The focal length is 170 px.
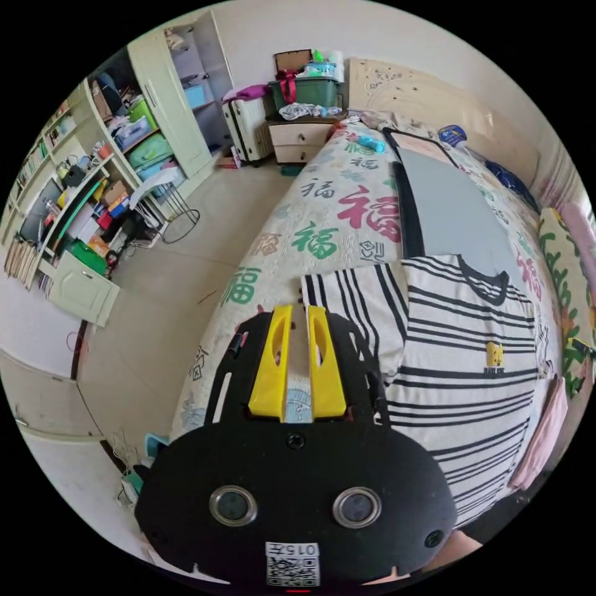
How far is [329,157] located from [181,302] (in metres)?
1.275

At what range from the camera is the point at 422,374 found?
27.8 centimetres

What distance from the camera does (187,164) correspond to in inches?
55.21

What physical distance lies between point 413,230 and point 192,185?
244.3 centimetres

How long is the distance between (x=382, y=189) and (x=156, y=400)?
1.712 metres

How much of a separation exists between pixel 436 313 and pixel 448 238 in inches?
11.14

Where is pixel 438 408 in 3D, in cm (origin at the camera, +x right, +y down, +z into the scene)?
(28.0, 21.2, 24.5)

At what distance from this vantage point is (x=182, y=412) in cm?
30.8

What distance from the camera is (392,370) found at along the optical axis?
29.5 centimetres

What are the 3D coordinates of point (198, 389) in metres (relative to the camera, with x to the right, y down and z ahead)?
(-0.227, 0.192, 0.323)

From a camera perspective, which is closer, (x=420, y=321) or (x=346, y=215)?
(x=420, y=321)

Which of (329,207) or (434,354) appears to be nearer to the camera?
(434,354)

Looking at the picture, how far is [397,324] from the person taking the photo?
0.325 meters

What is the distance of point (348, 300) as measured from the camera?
365 mm

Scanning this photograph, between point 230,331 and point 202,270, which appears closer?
point 230,331

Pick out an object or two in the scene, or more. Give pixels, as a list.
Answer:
- grey board (454,211)
- striped shirt (466,347)

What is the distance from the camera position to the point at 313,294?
377mm

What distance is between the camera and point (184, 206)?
1.569 metres
